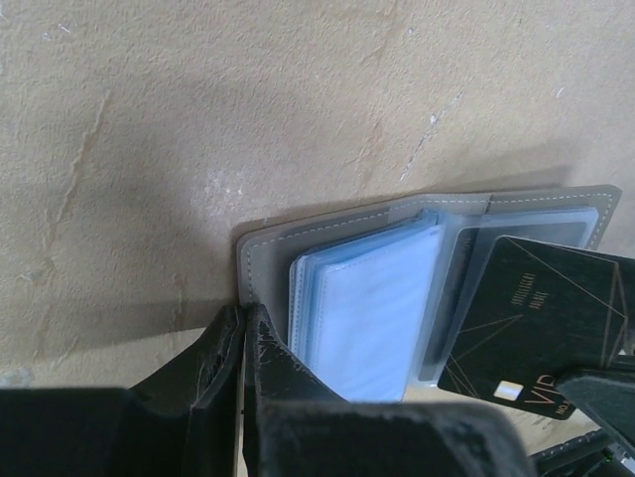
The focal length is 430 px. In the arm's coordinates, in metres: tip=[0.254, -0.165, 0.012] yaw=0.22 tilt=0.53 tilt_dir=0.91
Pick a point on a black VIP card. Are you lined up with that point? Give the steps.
Black VIP card: at (561, 297)
Going straight down, the gripper lands at: (241, 307)
Gap right in the image ≈ 0.115 m
Gap up in the image ≈ -0.001 m
Image right, in the arm's axes = (cos(yaw), sin(yaw)) = (cos(0.22), sin(0.22)) = (0.976, 0.218)
Image up, in the arm's axes = (-sin(yaw), cos(yaw)) = (-0.218, 0.976)
Move = gap right × image right + gap up × image up = 0.115 × (0.976, 0.218) + (-0.001) × (-0.218, 0.976) = (0.112, 0.024) m
Target = tip + move = (0.254, -0.165) + (0.112, 0.024) = (0.366, -0.141) m
Length of the move = √(0.112² + 0.024²) = 0.115 m
Lined up (within 0.02 m)? 0.115 ≥ 0.02, so no
